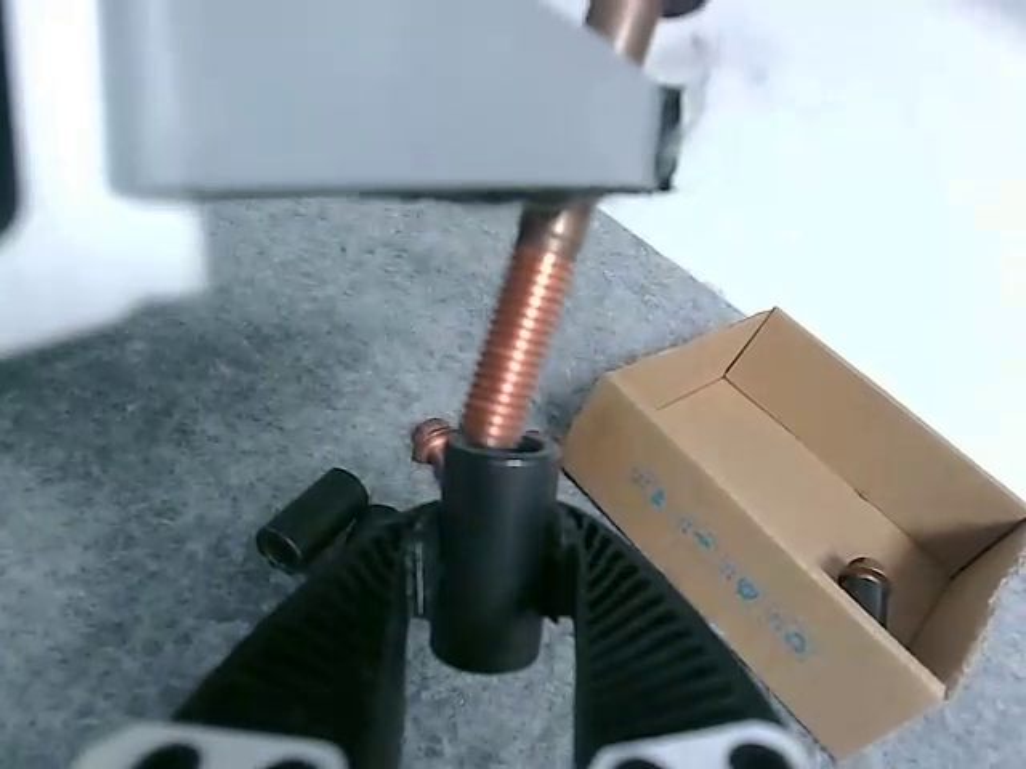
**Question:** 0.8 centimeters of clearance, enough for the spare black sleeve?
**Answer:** No

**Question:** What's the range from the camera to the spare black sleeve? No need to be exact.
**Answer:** Roughly 23 centimeters.

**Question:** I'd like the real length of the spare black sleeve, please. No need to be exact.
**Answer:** That's around 4 centimeters.

